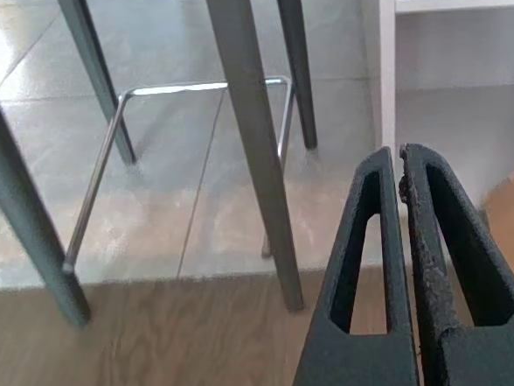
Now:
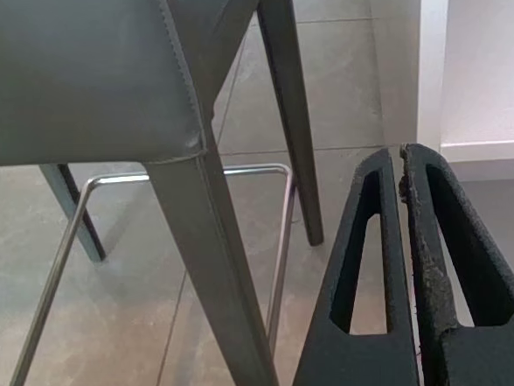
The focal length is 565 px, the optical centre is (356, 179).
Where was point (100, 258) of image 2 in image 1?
[131, 161]
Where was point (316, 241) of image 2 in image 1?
[311, 144]
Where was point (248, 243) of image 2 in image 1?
hidden
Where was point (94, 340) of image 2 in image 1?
[132, 216]
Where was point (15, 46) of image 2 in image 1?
out of view
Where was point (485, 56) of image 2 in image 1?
out of view
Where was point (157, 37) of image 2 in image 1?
out of view
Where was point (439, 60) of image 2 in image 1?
out of view
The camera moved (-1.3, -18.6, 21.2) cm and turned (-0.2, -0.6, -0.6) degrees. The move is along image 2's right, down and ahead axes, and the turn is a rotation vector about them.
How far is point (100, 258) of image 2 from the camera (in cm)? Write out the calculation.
Match in image 1: (131, 161)
Lens distortion: small
Corrected for the turn = (131, 161) rotated by (0.2, 0.6, 0.6) degrees = (138, 157)
Parallax in y = 157 − 258 = -101 px
Pixels from centre = 157 − 179 = -22 px
Depth = (focal length × move down − pixels from centre × move ahead) / parallax = (565 × (-18.6) − (-22) × 21.2) / (-101) = (-10509 − (-466.4)) / (-101) = -10042.6 / (-101) = 99.4 cm
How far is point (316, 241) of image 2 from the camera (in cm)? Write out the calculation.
Match in image 1: (311, 144)
Lens distortion: small
Corrected for the turn = (311, 144) rotated by (0.2, 0.6, 0.6) degrees = (317, 142)
Parallax in y = 142 − 241 = -99 px
Pixels from centre = 142 − 179 = -37 px
Depth = (focal length × move down − pixels from centre × move ahead) / parallax = (565 × (-18.6) − (-37) × 21.2) / (-99) = (-10509 − (-784.4)) / (-99) = -9724.6 / (-99) = 98.2 cm
